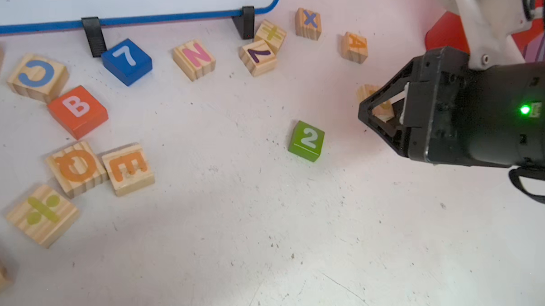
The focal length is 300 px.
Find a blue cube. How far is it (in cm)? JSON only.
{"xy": [127, 62], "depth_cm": 26.7}
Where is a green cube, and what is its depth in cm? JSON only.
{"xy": [306, 145], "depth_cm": 29.7}
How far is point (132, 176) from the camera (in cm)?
23.3
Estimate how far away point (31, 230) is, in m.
0.199
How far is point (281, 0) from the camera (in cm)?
39.0
